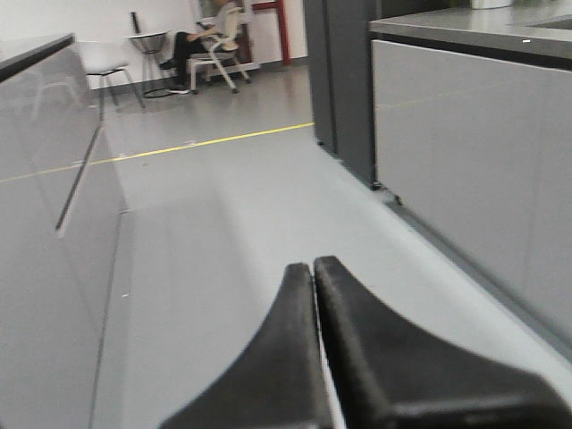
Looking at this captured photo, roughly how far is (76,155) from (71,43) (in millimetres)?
567

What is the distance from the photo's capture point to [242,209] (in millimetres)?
2132

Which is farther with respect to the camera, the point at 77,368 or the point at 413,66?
the point at 413,66

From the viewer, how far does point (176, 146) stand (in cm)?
321.3

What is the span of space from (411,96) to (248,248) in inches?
33.52

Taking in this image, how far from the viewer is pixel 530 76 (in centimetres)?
106.9

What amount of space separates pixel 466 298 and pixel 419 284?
5.79 inches

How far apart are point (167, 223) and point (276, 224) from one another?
0.528 meters

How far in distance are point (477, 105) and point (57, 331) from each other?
4.029 ft

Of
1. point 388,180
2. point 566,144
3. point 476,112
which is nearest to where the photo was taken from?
point 566,144

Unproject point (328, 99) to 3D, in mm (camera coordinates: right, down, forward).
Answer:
(304, -545, 2514)

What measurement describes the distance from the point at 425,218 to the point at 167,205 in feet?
4.163

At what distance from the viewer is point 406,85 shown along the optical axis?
5.338 ft

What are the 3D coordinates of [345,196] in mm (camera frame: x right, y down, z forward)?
(343, 3, 2152)

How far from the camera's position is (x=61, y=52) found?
1.552m

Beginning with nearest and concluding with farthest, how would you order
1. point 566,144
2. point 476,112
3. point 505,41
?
point 566,144 < point 505,41 < point 476,112

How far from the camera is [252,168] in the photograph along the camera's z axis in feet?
8.601

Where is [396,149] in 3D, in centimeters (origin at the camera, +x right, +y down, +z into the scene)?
(49.6, -18.7, 181.1)

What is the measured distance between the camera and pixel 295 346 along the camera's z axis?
0.072m

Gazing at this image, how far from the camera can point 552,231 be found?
1114 millimetres

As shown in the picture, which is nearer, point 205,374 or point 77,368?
point 77,368

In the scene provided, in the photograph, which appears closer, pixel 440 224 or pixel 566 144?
pixel 566 144

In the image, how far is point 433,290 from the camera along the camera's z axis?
4.750 ft
